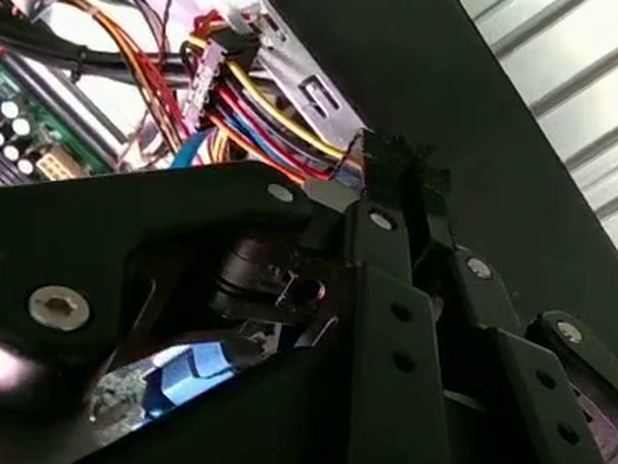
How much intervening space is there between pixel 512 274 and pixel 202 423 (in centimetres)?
13.8

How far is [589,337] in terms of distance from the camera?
0.392 ft

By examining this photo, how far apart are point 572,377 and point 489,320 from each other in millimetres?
18

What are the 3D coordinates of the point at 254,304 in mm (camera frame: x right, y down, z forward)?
(-9, 12, 110)

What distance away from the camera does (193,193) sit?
102mm

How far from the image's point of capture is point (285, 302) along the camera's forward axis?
0.11 m

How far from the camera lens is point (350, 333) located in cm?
8.6

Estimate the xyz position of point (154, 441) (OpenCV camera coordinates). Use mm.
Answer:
(-16, 21, 68)

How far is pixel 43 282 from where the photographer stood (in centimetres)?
7.4

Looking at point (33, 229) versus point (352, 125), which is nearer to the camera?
point (33, 229)

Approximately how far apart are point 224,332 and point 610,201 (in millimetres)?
321

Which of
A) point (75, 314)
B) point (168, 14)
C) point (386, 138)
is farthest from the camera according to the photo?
point (168, 14)

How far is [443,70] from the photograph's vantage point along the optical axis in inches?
6.32

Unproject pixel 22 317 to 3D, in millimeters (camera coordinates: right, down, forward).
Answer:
(-29, 9, 69)

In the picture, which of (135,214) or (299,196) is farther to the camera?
(299,196)

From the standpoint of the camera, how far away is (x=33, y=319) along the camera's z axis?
0.228 ft

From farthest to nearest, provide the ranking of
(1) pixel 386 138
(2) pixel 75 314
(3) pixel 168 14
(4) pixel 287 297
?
1. (3) pixel 168 14
2. (1) pixel 386 138
3. (4) pixel 287 297
4. (2) pixel 75 314

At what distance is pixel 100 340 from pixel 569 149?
1.093 ft

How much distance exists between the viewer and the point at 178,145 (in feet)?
0.92

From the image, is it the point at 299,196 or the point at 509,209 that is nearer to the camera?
the point at 299,196

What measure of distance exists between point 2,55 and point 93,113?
0.160 ft

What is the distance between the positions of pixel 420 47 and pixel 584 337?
79mm

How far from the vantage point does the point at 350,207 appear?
121 millimetres
